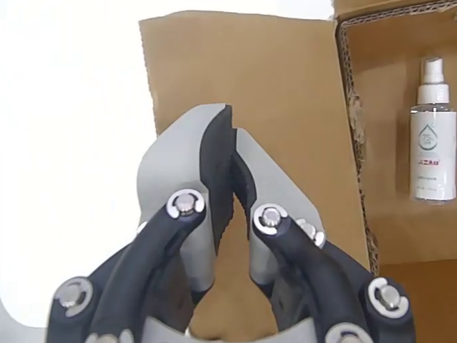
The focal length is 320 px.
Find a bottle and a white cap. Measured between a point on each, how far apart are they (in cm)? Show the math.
Bottle: pixel (434, 119), depth ≈ 29.3 cm
White cap: pixel (434, 89), depth ≈ 29.8 cm
Offset in the image plane ≈ 2.8 cm
Depth offset = 29.8 - 29.3 = 0.5 cm
Distance = √(offset in the image plane² + depth offset²) = √(2.8² + 0.5²) = 2.8 cm
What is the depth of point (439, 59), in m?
0.300
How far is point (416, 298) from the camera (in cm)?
27.0
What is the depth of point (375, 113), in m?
0.334
